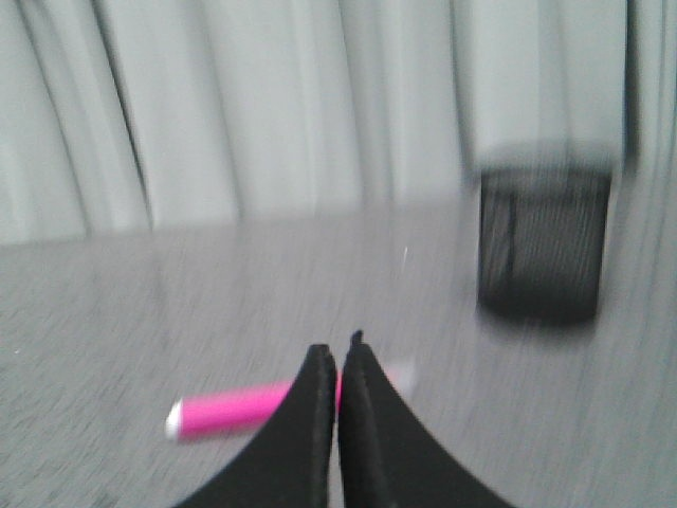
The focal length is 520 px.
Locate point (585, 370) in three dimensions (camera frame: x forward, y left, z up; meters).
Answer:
(0.306, -0.143, -0.080)

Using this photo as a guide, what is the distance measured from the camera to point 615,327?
0.349 meters

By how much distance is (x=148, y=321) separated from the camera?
0.404 meters

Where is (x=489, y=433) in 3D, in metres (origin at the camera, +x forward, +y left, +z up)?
(0.263, -0.075, -0.100)

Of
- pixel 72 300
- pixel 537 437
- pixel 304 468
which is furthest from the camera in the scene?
pixel 72 300

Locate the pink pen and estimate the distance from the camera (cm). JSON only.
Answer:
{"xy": [238, 409], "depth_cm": 27.6}

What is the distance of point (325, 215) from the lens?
25.48 inches

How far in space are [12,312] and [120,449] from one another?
23.5 cm

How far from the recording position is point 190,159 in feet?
2.065

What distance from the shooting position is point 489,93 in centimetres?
67.1

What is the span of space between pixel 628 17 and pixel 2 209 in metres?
0.821

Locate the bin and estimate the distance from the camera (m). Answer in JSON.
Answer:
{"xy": [542, 253], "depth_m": 0.321}

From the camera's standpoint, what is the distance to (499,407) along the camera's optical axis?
280 mm

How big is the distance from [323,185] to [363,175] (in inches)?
2.08

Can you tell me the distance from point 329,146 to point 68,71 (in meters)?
0.304

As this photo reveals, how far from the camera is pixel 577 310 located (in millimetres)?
341

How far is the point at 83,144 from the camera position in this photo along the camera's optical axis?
2.008 ft

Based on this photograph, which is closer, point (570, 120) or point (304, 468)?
point (304, 468)

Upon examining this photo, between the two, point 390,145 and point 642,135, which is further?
point 642,135
